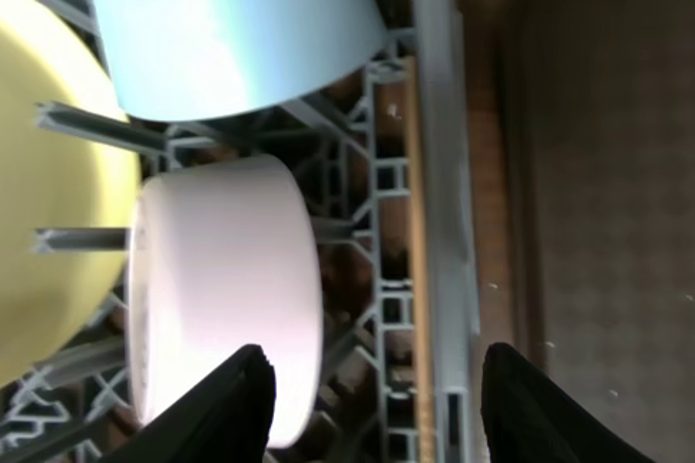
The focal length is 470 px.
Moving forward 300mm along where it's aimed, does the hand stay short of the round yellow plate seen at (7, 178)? no
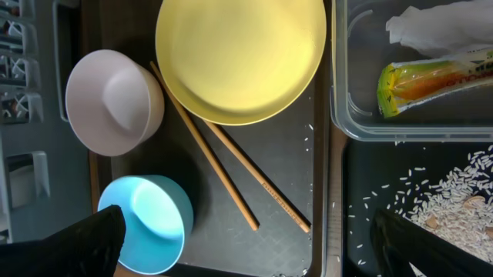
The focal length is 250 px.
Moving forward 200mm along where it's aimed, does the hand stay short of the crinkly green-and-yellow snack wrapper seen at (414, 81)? no
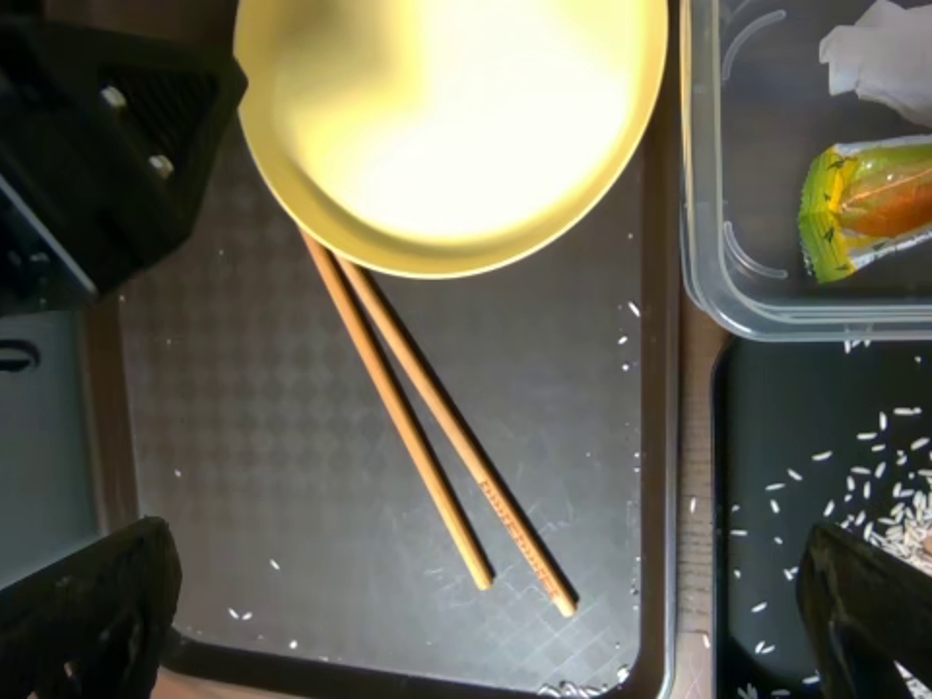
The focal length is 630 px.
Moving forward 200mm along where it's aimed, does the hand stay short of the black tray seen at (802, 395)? no
